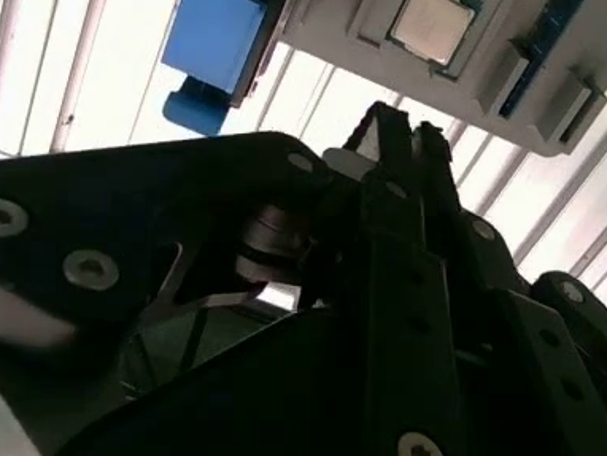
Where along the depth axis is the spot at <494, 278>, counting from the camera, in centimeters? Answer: around 11.1 centimeters
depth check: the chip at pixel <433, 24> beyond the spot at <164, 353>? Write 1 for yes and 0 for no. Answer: 0
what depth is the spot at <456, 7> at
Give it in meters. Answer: around 0.288 meters
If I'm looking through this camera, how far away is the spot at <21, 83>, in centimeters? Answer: around 35.4 centimeters
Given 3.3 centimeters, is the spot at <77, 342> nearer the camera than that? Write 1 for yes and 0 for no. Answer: 0
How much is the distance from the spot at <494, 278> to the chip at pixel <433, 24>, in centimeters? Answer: around 21.5 centimeters
